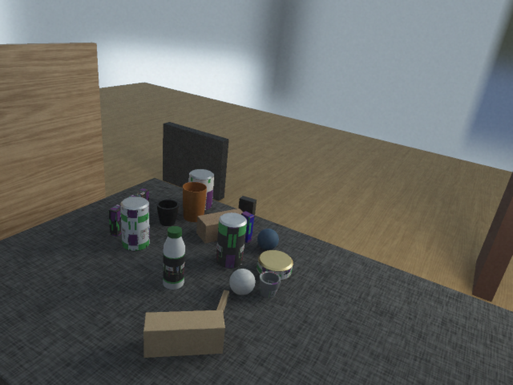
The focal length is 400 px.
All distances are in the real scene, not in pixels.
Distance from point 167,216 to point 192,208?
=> 3 inches
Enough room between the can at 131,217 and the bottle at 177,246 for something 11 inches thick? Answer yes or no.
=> no
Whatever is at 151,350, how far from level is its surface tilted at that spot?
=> 90°
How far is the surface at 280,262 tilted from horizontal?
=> 0°
